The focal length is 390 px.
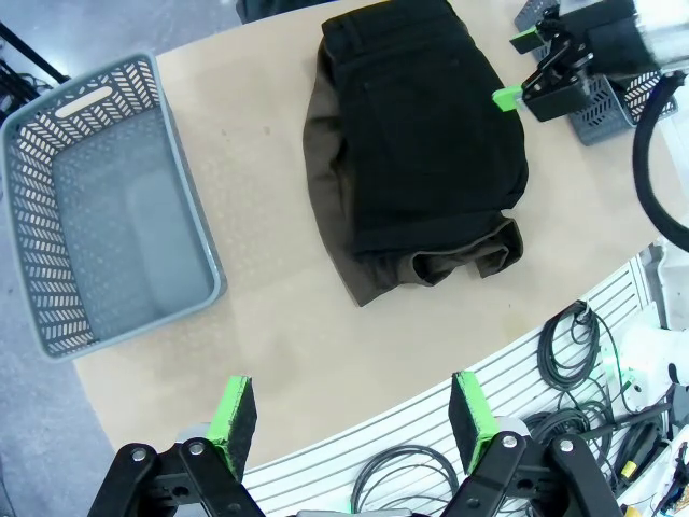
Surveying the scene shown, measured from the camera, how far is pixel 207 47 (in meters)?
0.494

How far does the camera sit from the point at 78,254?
0.439 meters

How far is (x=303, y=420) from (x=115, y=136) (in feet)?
1.517

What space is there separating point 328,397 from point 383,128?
340mm

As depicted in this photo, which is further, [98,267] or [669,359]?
[669,359]

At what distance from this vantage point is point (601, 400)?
2.318ft

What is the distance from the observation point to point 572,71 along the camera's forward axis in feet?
0.834

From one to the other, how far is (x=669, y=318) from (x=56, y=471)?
3.029m

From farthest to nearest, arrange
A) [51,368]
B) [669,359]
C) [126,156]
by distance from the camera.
1. [51,368]
2. [669,359]
3. [126,156]

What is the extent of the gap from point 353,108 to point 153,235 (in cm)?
29.6

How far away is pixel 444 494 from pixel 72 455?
1.439m

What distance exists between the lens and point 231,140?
19.27 inches

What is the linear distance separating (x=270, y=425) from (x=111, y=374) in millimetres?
225

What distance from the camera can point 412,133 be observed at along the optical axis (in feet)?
1.433

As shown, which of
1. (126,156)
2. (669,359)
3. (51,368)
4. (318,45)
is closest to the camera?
(126,156)

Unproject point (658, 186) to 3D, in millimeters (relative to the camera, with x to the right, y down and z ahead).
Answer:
(659, -154, 615)

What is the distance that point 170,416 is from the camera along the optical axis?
0.445 m

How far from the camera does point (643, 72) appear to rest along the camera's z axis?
0.218 m

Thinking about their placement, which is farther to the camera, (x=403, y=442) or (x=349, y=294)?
(x=403, y=442)

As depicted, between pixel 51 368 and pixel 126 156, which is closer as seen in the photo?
pixel 126 156

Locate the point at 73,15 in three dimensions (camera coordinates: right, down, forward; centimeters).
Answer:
(-132.2, -119.7, 128.9)

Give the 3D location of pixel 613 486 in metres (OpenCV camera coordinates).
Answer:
(0.653, 0.548, 0.663)

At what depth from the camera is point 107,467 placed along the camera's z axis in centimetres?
118.4
